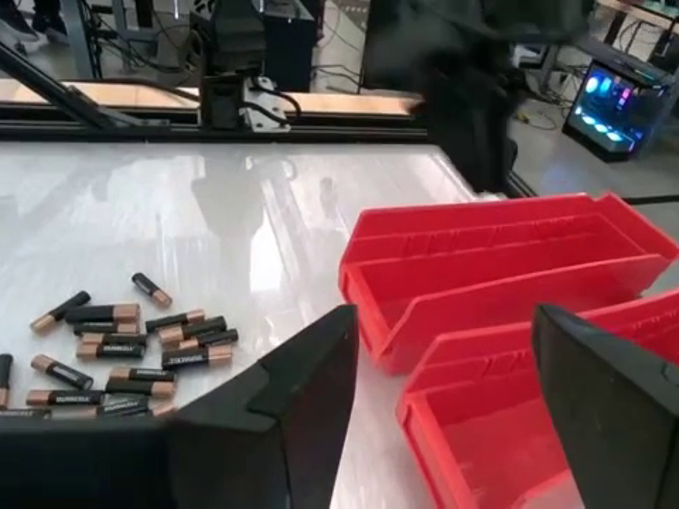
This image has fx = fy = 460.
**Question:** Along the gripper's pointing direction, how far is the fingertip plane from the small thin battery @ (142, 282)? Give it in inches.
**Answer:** The small thin battery @ (142, 282): 10.2 in.

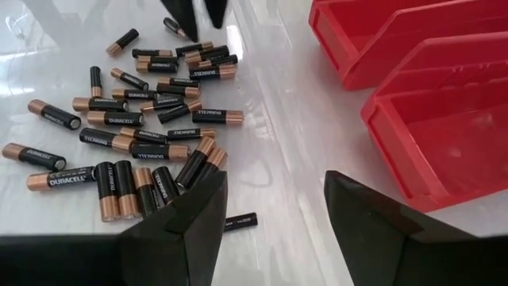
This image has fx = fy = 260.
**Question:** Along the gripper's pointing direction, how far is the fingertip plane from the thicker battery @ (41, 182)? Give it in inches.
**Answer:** The thicker battery @ (41, 182): 3.3 in.

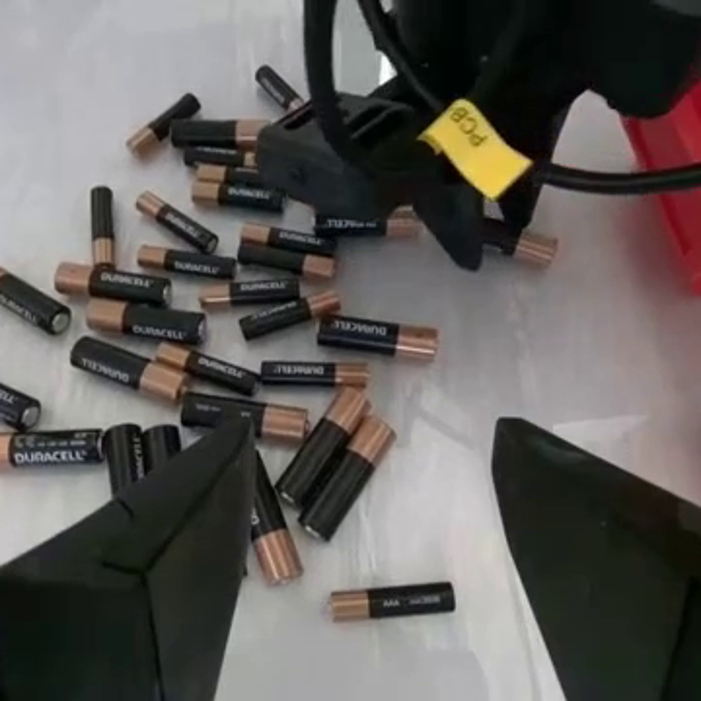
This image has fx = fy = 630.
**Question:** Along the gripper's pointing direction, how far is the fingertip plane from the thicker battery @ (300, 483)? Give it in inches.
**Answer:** The thicker battery @ (300, 483): 4.0 in.

